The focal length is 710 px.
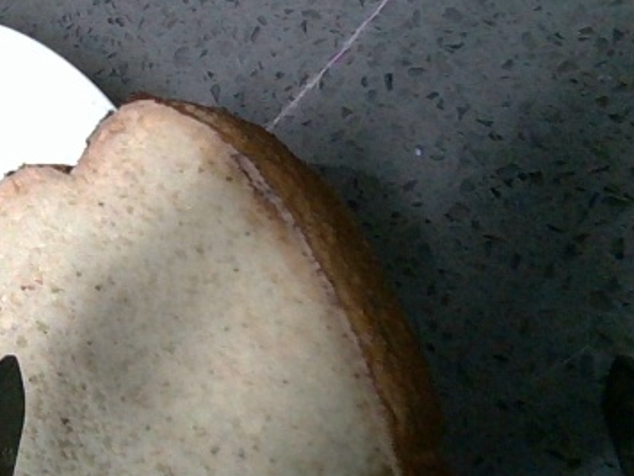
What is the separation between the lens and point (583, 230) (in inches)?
4.44

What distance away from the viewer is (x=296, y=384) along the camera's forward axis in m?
0.087

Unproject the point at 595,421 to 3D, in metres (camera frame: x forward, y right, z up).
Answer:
(0.111, 0.041, -0.027)

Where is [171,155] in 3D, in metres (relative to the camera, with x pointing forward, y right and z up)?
(0.097, -0.020, 0.011)

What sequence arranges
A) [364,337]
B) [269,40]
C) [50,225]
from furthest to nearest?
[269,40] → [50,225] → [364,337]

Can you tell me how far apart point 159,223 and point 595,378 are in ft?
0.226

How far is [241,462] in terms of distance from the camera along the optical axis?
92mm

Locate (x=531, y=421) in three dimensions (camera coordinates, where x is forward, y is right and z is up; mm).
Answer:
(114, 33, -28)

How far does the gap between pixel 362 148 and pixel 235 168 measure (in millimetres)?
41

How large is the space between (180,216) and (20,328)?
0.042m

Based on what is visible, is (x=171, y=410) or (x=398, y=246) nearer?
(x=171, y=410)

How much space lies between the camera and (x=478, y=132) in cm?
12.0

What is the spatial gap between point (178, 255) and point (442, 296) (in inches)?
1.84

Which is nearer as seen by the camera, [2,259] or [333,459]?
[333,459]

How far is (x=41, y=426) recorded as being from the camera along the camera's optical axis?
0.114 metres

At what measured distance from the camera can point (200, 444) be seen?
96 millimetres

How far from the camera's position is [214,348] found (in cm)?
9.4

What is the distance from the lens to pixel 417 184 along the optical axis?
123 millimetres

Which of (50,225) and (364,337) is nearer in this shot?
(364,337)

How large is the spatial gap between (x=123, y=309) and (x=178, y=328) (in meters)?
0.011

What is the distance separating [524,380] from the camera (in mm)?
115

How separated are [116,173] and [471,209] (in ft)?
0.189

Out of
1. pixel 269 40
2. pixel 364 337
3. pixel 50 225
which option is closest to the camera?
pixel 364 337
